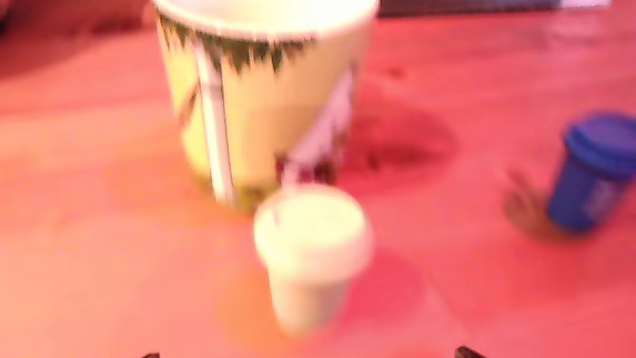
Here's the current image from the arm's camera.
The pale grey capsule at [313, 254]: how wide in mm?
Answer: 35 millimeters
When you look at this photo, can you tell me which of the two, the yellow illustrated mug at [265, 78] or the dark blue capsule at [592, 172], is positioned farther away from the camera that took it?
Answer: the dark blue capsule
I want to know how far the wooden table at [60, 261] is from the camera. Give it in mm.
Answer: 193 millimeters
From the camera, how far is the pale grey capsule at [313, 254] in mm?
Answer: 144 millimeters
